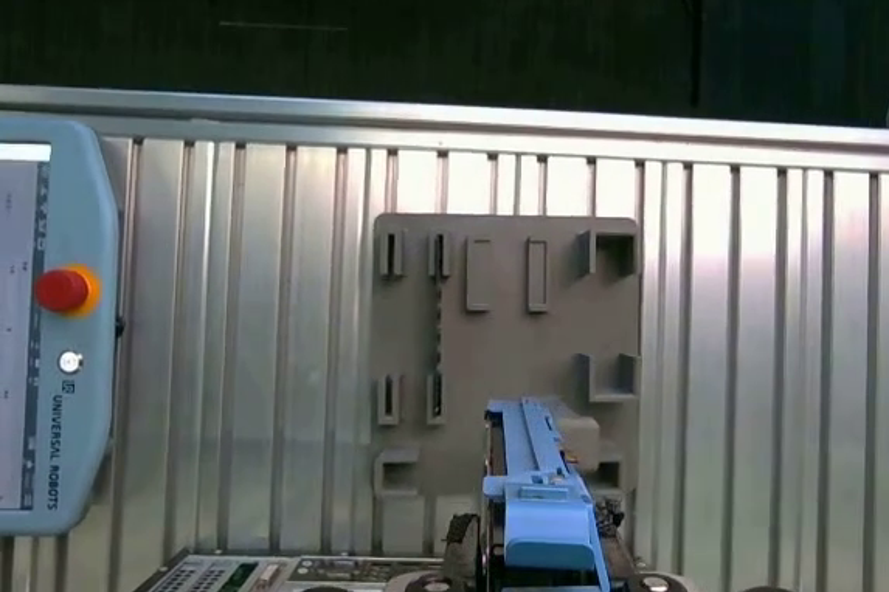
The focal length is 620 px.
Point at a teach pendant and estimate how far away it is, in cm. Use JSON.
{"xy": [48, 357], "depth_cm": 42.5}
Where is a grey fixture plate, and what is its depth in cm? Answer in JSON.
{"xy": [503, 357], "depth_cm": 47.6}
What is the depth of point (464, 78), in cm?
130.0
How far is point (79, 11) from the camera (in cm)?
126.4
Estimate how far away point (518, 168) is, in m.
0.491
